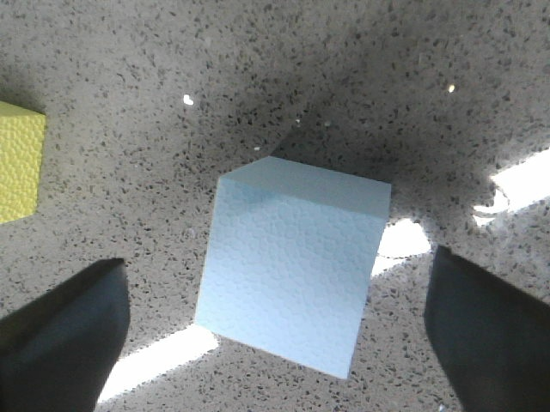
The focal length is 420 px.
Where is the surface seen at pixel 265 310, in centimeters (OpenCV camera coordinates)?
(-0.3, 4.4, 15.1)

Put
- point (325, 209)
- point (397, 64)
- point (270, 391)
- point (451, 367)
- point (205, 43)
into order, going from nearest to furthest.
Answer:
point (451, 367) < point (325, 209) < point (397, 64) < point (205, 43) < point (270, 391)

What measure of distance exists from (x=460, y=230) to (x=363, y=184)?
0.048 m

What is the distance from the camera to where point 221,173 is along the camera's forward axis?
0.213 metres

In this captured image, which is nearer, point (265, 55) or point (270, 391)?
point (265, 55)

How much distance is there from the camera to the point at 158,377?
0.809 feet

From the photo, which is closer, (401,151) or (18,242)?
(401,151)

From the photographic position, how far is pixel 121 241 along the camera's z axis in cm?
23.7

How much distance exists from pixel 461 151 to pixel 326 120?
0.059 meters

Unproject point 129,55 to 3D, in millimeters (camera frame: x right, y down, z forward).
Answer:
(-74, -67, 216)

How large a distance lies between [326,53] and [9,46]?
17.7 cm

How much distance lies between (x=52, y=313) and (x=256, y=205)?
81mm

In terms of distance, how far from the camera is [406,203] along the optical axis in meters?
0.190

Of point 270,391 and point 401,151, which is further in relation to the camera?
point 270,391

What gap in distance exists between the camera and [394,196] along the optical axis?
0.191 m

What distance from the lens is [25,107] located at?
0.782 ft

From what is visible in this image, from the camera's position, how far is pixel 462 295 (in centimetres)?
8.6

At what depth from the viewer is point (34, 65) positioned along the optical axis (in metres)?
0.233

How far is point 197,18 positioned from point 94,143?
0.088 m

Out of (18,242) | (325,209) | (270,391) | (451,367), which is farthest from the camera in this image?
(18,242)

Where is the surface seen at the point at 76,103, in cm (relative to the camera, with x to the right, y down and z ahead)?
(-10.7, -4.5, 22.9)

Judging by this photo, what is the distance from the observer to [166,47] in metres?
0.209

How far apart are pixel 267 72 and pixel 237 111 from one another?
2.3cm
